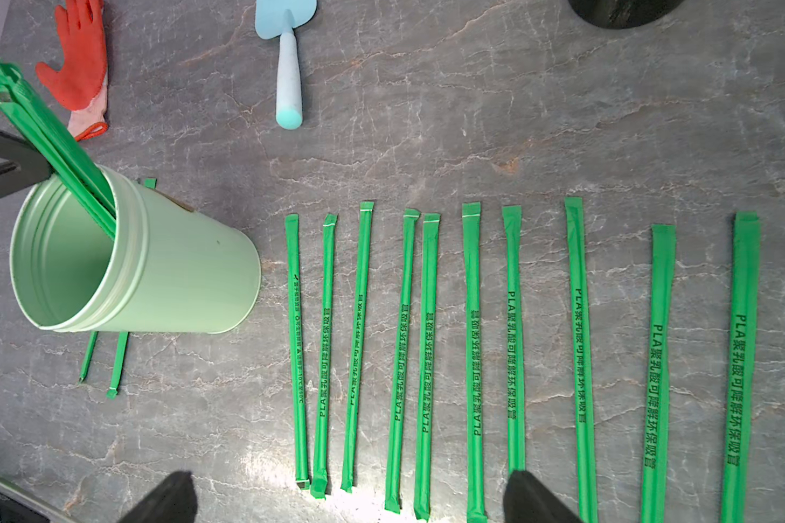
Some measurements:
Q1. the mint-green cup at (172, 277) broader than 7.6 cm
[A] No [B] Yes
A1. B

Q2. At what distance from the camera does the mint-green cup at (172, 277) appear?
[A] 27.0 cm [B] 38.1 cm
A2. A

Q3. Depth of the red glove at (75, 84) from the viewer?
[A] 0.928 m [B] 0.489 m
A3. B

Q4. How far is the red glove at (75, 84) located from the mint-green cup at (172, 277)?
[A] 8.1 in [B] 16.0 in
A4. B

